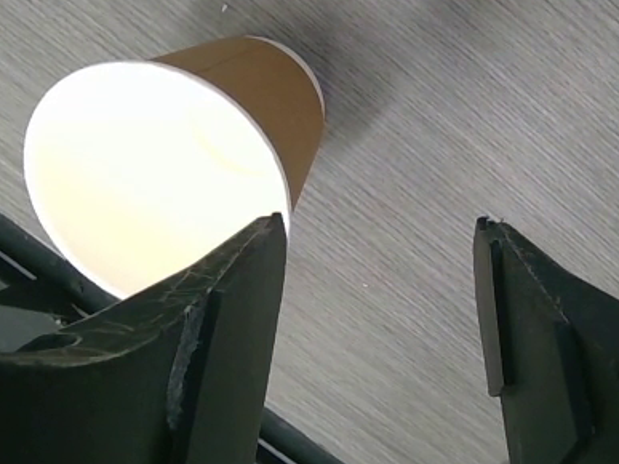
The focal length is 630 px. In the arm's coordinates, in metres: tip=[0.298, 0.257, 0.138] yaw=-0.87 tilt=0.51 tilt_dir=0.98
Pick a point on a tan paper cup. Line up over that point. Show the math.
Tan paper cup: at (154, 157)
Going straight down, the gripper lands at: (431, 93)
Gap right in the image: about -0.074 m
Gap up in the image: about 0.002 m
Image right, in the arm's axes = (cos(yaw), sin(yaw)) = (cos(-0.87), sin(-0.87)) = (0.645, -0.764)
Image up, in the arm's axes = (-sin(yaw), cos(yaw)) = (0.764, 0.645)
Move = gap right * image right + gap up * image up = -0.074 * (0.645, -0.764) + 0.002 * (0.764, 0.645) = (-0.046, 0.058) m
Goal = tip + move = (0.298, 0.257) + (-0.046, 0.058) = (0.252, 0.315) m
Length of the move = sqrt((-0.046)^2 + 0.058^2) = 0.074 m
Lined up before moving (within 0.02 m)? 0.074 >= 0.02, so no
